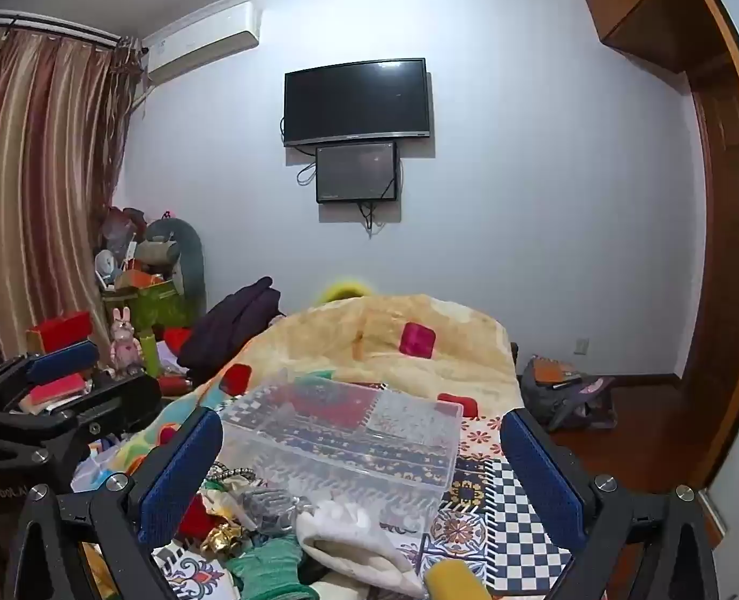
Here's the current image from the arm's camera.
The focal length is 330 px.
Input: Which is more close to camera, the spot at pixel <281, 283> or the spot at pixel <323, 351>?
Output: the spot at pixel <323, 351>
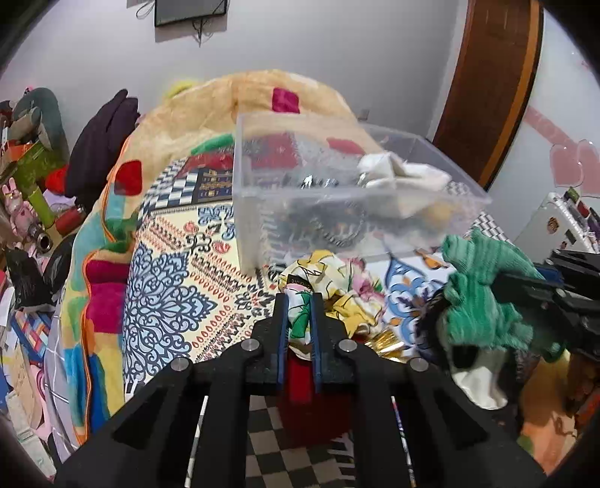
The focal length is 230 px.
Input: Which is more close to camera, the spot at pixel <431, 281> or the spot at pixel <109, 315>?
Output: the spot at pixel <431, 281>
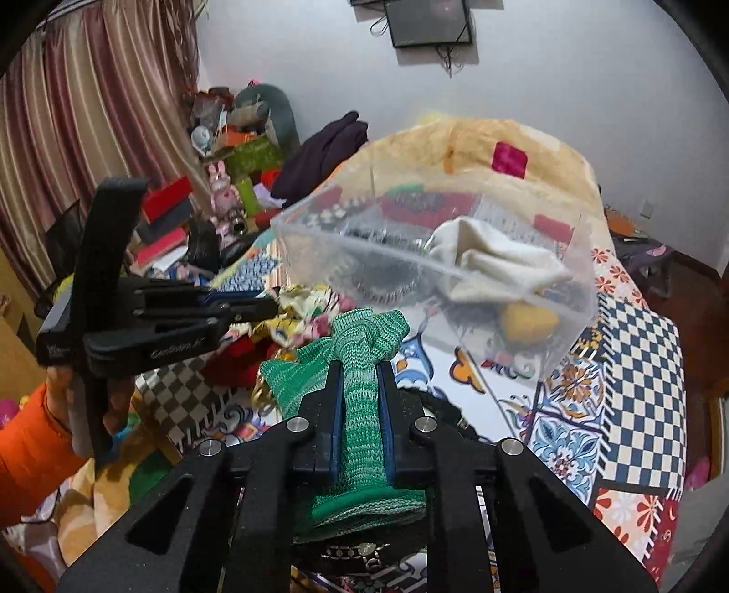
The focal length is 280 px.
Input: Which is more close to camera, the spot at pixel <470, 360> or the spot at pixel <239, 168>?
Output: the spot at pixel <470, 360>
